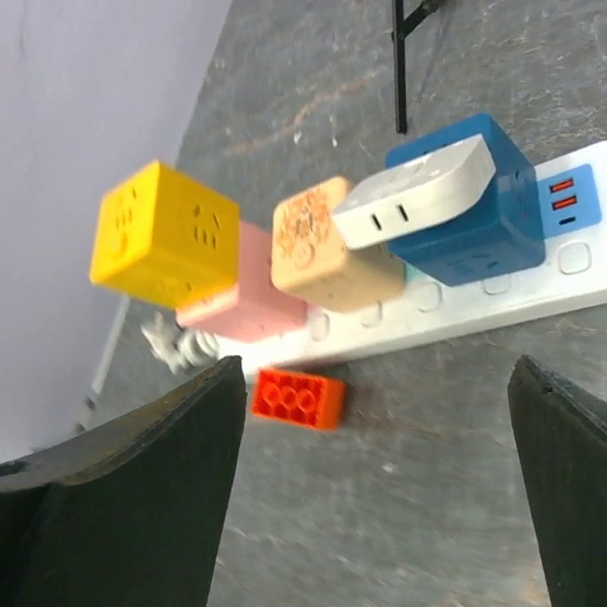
Input: If the blue cube at 484,245 slid steadily leftward across the picture while the white power strip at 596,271 stayed put, would their side-to-side gap shrink at first?
Output: no
Input: Going sideways from the left border of the picture to the white power strip, would the path cross the blue cube at 484,245's horizontal position?
Output: yes
